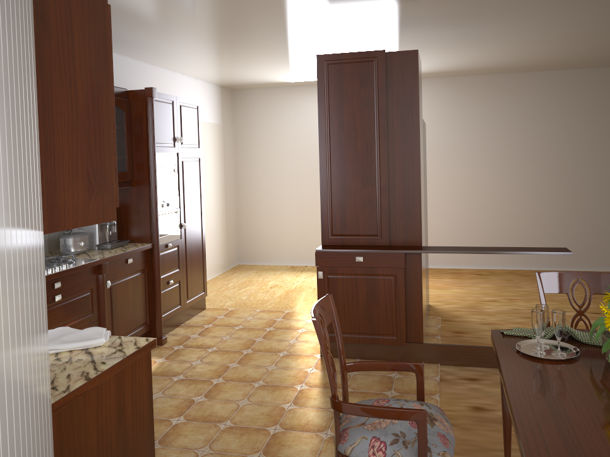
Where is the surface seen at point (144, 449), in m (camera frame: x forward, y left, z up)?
(1.98, 0.55, -0.75)

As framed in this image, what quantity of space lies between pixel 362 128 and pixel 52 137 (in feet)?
9.00

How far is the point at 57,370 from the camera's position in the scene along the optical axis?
174 cm

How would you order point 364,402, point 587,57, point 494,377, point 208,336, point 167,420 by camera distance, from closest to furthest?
1. point 364,402
2. point 167,420
3. point 494,377
4. point 208,336
5. point 587,57

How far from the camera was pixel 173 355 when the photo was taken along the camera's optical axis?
4272 mm

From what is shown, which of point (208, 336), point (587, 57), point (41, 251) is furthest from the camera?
point (587, 57)

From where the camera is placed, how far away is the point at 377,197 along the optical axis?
13.2 feet

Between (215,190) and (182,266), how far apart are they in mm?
2296

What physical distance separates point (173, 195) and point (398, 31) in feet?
7.65

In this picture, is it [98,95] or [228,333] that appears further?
[228,333]

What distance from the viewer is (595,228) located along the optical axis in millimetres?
6788

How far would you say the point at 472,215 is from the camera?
23.3 ft

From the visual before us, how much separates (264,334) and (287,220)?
3172mm

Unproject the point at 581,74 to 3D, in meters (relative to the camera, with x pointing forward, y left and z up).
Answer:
(6.59, -3.34, 1.86)

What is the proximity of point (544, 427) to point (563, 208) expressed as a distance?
6047mm

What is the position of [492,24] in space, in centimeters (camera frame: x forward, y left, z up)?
(419, -145, 158)

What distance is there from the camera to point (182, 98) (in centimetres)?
494

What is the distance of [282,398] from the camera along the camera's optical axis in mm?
3457

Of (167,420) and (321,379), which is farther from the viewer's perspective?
(321,379)

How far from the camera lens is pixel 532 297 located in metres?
5.69

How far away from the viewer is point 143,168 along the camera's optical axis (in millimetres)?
4365

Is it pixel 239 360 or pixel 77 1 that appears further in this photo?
pixel 239 360

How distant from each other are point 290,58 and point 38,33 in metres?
4.19
